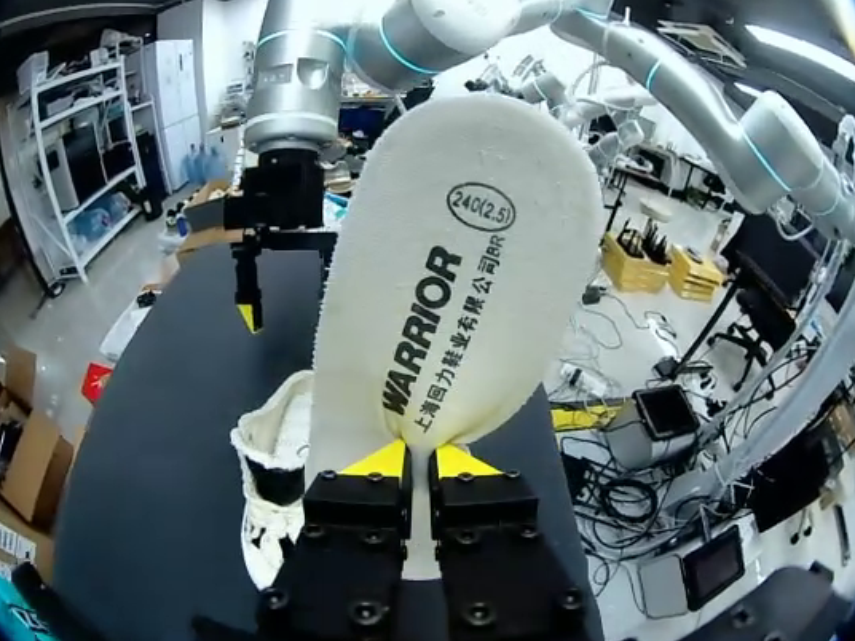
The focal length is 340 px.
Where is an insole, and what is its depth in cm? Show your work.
Pixel: (463, 263)
Endpoints: (334, 258), (553, 355)
Size in the image = √((553 - 334)² + (355 - 258)²) = 240 px
Real size ≈ 6.8 cm
Depth = focal length × real size / size in the image = 340 × 6.8 / 240 = 9.6 cm
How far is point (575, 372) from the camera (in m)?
1.395
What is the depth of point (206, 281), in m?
0.572
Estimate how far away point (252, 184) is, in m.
0.271
